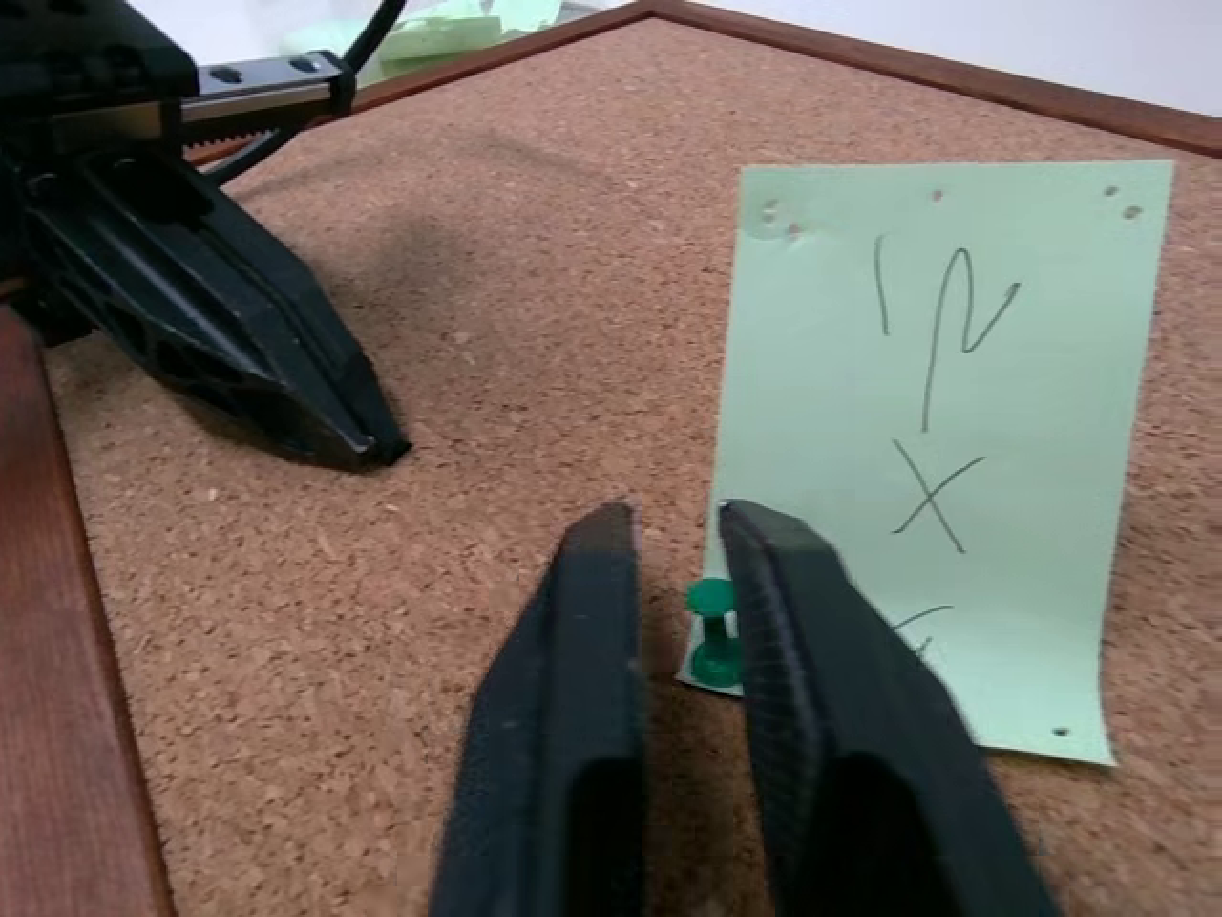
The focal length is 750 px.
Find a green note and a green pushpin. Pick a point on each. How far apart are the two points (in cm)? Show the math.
Green note: at (940, 323), depth ≈ 9.8 cm
Green pushpin: at (711, 597), depth ≈ 9.7 cm
Gap across the image ≈ 4.7 cm
Depth gap = 9.8 - 9.7 = 0.1 cm
Straight-line distance = √(gap across the image² + depth gap²) = √(4.7² + 0.1²) = 4.7 cm
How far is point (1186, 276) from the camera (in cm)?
15.2
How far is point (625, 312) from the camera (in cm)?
16.2
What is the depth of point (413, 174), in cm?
22.5
